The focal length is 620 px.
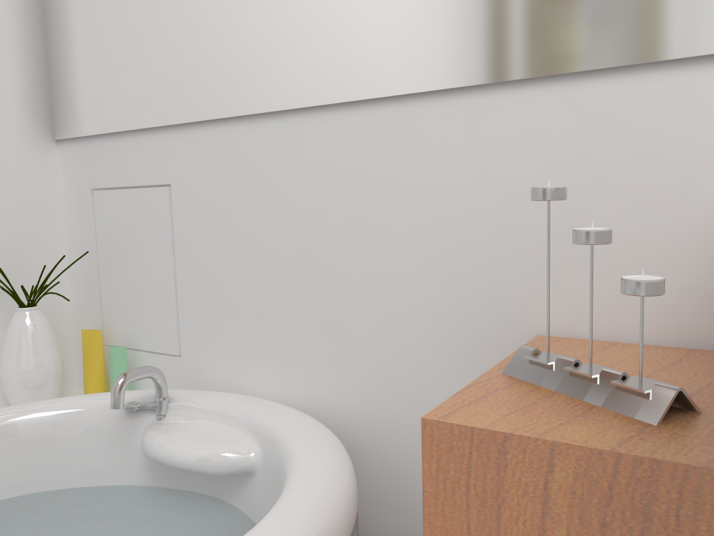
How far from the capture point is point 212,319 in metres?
1.15

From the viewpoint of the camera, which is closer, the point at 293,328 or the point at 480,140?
the point at 480,140

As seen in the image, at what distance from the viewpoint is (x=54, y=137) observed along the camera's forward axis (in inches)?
52.2

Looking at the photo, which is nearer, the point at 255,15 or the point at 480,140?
the point at 480,140

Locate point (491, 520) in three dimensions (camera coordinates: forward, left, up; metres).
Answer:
(0.50, -0.11, -0.20)

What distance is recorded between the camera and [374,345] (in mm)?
965

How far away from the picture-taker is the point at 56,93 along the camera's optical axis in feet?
4.28

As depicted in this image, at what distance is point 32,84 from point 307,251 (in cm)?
74

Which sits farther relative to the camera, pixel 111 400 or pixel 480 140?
pixel 111 400

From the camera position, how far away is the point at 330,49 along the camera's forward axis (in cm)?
94

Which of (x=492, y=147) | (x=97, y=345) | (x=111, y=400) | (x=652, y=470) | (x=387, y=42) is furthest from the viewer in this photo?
(x=97, y=345)

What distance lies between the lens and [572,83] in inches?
30.3

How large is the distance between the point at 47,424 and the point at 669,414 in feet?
3.09

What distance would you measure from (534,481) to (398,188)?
526 mm

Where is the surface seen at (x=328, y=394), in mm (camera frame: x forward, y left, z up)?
(1022, 47, -209)

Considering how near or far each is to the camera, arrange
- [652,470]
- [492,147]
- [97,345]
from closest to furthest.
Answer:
1. [652,470]
2. [492,147]
3. [97,345]

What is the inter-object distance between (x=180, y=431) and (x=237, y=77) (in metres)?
0.59

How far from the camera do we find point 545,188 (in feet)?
1.95

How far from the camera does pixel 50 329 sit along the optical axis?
1219 mm

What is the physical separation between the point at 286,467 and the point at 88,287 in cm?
75

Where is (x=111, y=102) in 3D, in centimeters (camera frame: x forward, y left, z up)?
(122, 48, 32)

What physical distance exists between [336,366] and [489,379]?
417 millimetres

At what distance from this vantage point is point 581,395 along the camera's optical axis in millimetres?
559
